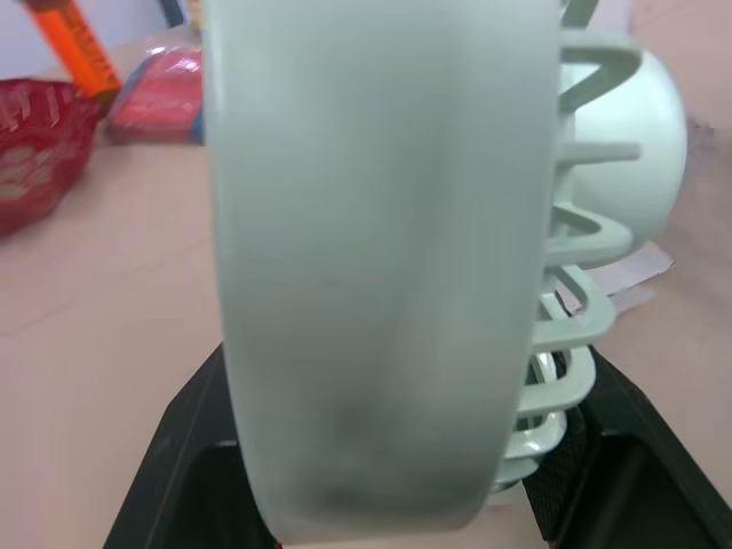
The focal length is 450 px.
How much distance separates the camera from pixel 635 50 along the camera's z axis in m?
0.065

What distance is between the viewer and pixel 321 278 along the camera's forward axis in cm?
5.4

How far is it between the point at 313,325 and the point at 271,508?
2.6 centimetres

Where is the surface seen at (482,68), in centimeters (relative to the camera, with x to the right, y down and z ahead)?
(1.4, -2.4, 5.3)

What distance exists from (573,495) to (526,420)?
1.5cm

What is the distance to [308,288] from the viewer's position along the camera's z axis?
5.5 centimetres

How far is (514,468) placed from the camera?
0.064 meters

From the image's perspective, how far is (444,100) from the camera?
52 millimetres

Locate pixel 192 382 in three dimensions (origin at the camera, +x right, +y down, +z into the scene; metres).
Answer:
(-0.027, 0.017, 0.071)

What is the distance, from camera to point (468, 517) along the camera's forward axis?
6.4 cm

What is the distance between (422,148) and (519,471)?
0.047 metres

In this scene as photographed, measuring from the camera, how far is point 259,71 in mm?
50

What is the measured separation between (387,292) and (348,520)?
0.034 metres

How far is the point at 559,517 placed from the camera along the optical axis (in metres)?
0.067

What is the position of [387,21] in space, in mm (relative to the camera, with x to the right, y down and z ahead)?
(2, -29, 51)

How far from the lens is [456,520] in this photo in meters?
0.065

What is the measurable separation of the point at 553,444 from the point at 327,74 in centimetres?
5.6
